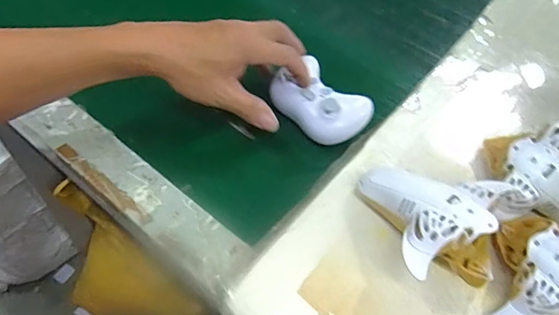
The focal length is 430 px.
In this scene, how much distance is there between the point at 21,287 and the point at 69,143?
84.6cm

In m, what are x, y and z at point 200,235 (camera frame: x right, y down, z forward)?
(-0.070, 0.070, 0.383)

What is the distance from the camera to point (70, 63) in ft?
1.147

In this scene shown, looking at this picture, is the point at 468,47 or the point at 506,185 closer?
the point at 506,185

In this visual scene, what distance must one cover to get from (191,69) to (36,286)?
0.964 meters

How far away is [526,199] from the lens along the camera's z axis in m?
0.396

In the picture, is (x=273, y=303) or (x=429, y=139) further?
(x=429, y=139)

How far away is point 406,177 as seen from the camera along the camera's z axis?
0.392 meters

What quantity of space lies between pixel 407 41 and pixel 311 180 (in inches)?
10.33

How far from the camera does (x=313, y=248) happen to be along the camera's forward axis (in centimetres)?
37.8

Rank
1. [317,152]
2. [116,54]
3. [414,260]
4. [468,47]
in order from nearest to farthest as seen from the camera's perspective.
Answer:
[414,260]
[116,54]
[317,152]
[468,47]

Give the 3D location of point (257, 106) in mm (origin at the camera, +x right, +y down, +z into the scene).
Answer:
(-21, -49, 417)

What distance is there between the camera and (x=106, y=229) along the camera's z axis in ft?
2.857

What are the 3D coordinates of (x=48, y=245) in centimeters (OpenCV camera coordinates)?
(-54.8, 20.8, 102.5)

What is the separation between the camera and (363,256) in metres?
0.379

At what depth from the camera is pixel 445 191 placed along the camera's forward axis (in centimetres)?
36.3

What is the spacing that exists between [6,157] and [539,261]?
827mm

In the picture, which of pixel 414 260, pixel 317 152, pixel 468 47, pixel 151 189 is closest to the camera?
pixel 414 260

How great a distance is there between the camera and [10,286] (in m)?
1.063

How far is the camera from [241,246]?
0.377m

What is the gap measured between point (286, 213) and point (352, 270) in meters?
0.079

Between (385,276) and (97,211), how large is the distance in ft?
2.125

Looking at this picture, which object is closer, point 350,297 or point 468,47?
point 350,297
